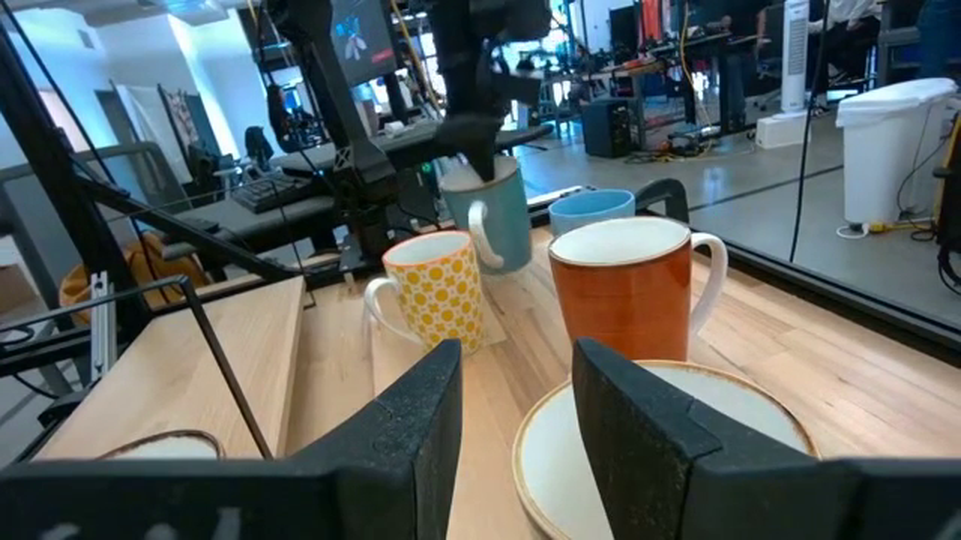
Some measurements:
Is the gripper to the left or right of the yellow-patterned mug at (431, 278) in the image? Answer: right
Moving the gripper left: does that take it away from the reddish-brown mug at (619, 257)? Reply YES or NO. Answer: YES
